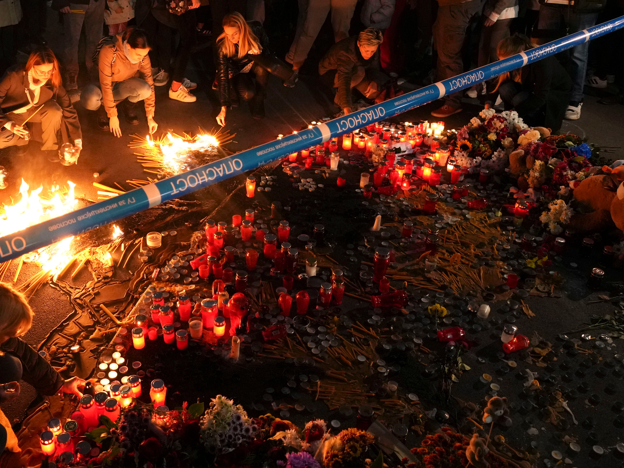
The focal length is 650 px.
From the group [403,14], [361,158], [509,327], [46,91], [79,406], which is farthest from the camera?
[403,14]

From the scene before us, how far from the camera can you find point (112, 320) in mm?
4495

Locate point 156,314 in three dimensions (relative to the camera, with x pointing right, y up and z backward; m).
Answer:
(-1.06, -0.55, -4.34)

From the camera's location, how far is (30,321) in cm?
288

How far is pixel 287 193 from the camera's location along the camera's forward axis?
6293mm

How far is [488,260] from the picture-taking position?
5.57m

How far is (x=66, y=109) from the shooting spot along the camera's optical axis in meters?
6.10

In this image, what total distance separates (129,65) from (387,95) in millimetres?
3231

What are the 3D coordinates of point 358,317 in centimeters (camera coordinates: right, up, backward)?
(32, -60, -483)

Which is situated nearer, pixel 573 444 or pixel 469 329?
pixel 573 444

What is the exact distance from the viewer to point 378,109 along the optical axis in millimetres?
4400

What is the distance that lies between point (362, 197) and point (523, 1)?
14.5 ft

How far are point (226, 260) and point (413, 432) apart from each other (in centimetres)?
200

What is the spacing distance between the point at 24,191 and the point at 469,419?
4.05 metres

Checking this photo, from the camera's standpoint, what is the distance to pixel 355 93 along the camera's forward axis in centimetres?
796

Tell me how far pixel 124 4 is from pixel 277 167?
3.03m

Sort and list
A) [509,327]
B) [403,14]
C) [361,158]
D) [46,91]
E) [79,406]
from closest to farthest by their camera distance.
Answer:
[79,406] < [509,327] < [46,91] < [361,158] < [403,14]

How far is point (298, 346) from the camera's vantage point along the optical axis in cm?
448

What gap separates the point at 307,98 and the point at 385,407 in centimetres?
519

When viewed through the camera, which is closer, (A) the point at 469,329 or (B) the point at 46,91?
(A) the point at 469,329

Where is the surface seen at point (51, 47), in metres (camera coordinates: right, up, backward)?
(-3.57, 2.56, -8.44)

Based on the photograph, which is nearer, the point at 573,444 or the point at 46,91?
the point at 573,444

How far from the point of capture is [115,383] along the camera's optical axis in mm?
3961
